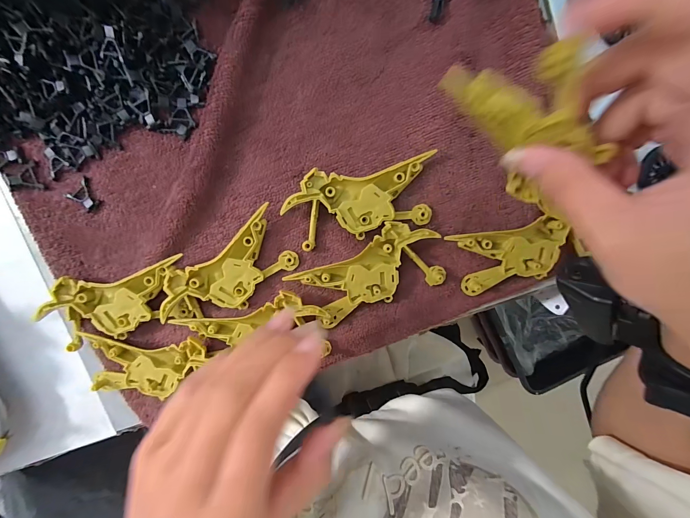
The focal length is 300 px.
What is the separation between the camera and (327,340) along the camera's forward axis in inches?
8.65

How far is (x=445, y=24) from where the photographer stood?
0.196 meters

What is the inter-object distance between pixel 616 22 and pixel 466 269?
149mm

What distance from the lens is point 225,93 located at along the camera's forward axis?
191mm

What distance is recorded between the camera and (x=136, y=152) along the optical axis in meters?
0.206

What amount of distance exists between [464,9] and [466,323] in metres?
1.028

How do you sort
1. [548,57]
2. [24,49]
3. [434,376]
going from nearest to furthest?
[548,57], [24,49], [434,376]

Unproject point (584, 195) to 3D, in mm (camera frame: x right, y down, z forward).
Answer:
(98, -26, 120)

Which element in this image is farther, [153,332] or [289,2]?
[153,332]

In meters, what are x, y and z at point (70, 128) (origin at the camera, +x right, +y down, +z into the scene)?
(-0.184, -0.087, 0.197)

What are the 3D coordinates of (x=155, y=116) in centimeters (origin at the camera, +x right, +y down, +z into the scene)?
(-12.6, -9.5, 19.6)

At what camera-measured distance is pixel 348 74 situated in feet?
0.659

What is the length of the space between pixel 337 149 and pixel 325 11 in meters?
0.088

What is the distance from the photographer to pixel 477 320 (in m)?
0.902

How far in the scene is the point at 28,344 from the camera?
0.742 feet

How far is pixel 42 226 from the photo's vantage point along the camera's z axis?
20.5 centimetres

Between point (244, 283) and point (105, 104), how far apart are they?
0.146 meters

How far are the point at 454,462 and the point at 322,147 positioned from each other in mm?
238

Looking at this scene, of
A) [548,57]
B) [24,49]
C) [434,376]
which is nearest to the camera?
[548,57]

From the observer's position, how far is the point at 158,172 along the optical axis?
209 millimetres

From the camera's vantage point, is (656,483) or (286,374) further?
(656,483)

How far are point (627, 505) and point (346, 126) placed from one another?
31.8 cm

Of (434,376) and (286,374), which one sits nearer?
(286,374)
